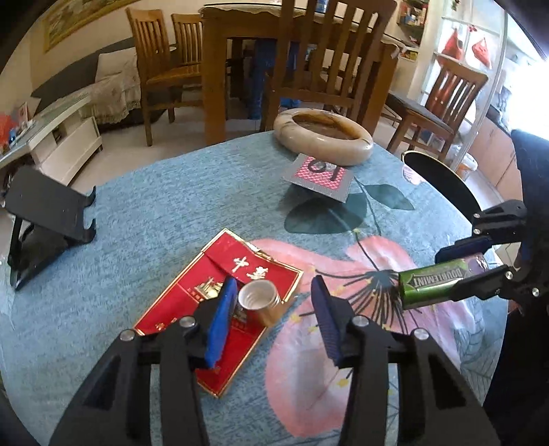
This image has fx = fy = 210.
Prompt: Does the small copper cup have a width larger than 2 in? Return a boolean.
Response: False

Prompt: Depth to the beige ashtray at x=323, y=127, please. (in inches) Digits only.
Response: 12

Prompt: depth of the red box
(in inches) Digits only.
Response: 5

